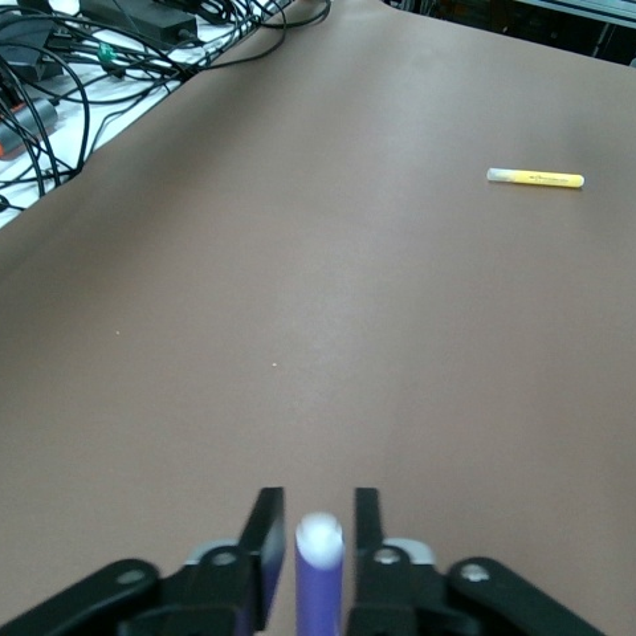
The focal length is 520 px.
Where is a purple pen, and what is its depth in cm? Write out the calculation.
Location: (317, 533)
Edges: (297, 574), (341, 574)
Span in pixels = 341 - 297 = 44 px
True span ≈ 1.2 cm
Depth = focal length · true span / span in pixels = 520 · 1.2 / 44 = 14.2 cm
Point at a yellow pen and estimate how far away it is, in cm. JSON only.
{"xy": [555, 179], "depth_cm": 67.8}
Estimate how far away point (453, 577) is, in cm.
10.9
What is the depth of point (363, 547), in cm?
12.3
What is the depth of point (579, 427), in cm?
41.8
